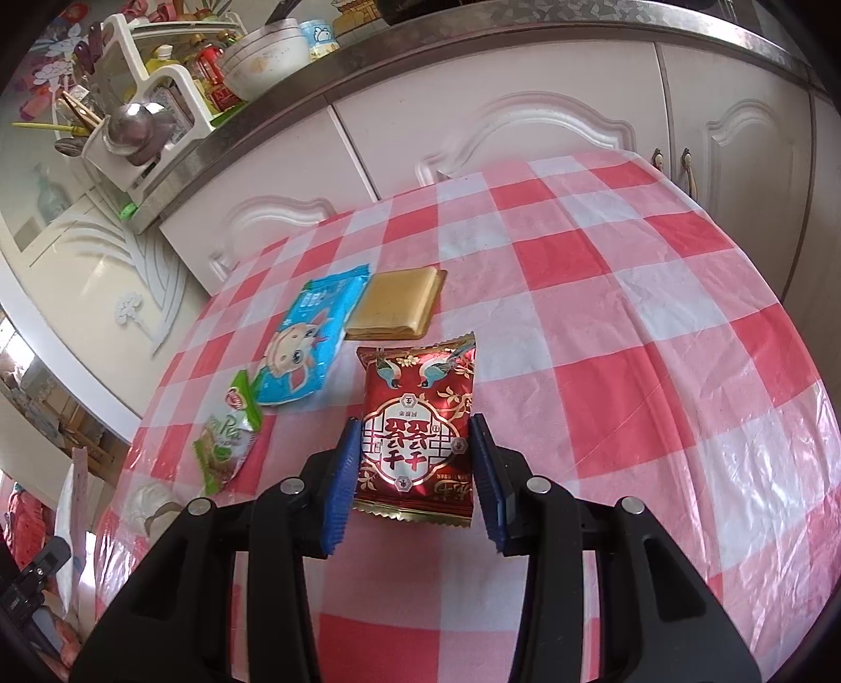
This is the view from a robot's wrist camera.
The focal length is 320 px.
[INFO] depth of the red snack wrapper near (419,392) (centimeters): 12.6
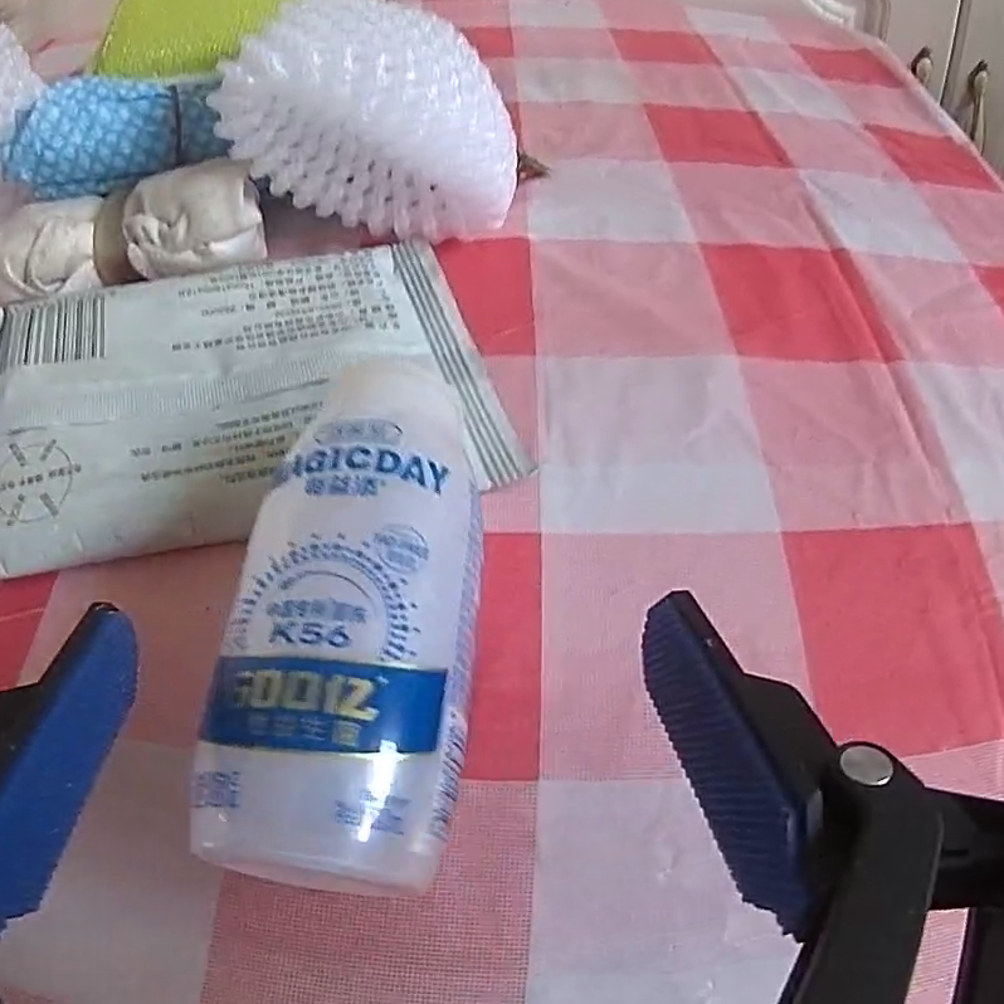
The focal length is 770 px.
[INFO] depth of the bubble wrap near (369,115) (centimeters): 19.4
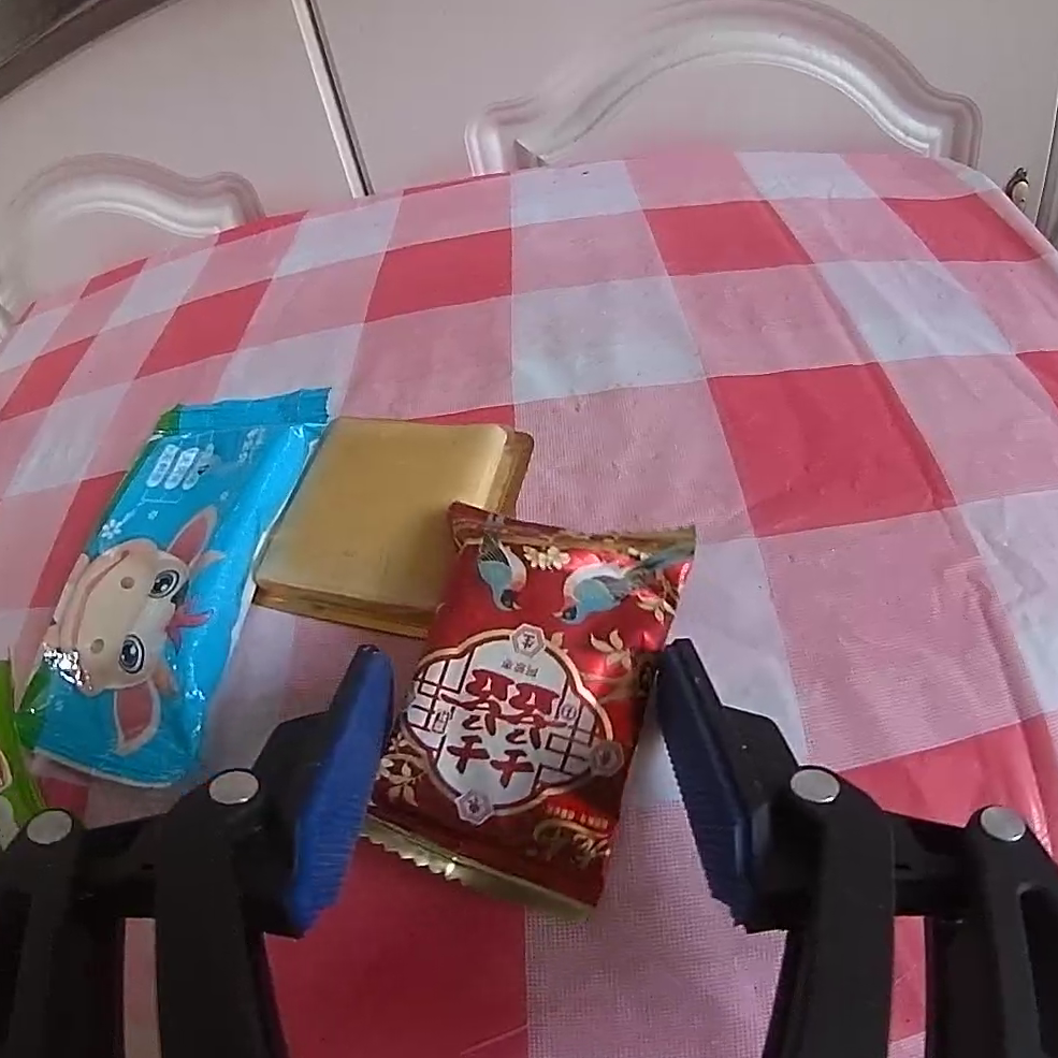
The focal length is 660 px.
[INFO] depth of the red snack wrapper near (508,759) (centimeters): 10.8
